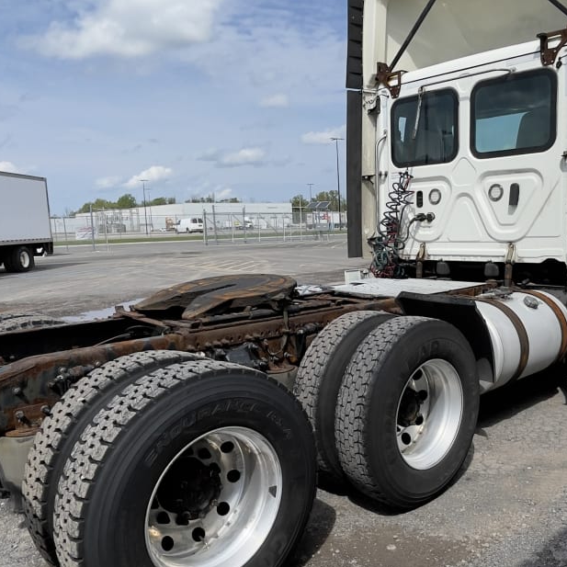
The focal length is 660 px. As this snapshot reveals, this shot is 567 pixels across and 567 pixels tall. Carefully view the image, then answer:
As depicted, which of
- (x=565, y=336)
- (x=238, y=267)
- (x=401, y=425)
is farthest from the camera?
(x=238, y=267)

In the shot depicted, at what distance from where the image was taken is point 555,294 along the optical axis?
17.5 ft

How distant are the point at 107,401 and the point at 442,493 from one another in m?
2.18

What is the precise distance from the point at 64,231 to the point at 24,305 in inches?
1631

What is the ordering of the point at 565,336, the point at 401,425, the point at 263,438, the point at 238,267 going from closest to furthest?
the point at 263,438 < the point at 401,425 < the point at 565,336 < the point at 238,267

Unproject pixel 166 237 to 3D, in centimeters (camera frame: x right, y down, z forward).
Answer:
(-1110, -438, 6666)

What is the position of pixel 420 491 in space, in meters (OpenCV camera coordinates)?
(0.78, 1.18, 3.63)

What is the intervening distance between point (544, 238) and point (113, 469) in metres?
4.19

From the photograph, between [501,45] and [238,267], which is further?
[238,267]

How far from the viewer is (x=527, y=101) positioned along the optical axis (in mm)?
5424

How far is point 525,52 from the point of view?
17.8 ft

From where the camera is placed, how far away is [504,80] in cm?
554

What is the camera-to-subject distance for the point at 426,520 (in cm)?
354

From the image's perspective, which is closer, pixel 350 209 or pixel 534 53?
pixel 534 53

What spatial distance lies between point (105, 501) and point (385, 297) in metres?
2.74

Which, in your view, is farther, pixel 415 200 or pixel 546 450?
pixel 415 200

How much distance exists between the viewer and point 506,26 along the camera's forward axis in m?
6.21

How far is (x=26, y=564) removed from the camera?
11.1 ft

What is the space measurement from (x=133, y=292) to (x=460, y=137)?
996 centimetres

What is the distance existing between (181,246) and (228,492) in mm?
38926

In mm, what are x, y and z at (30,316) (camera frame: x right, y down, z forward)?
(-1599, 221, 4475)

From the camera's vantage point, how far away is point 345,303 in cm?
453

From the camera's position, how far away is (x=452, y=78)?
19.2 feet
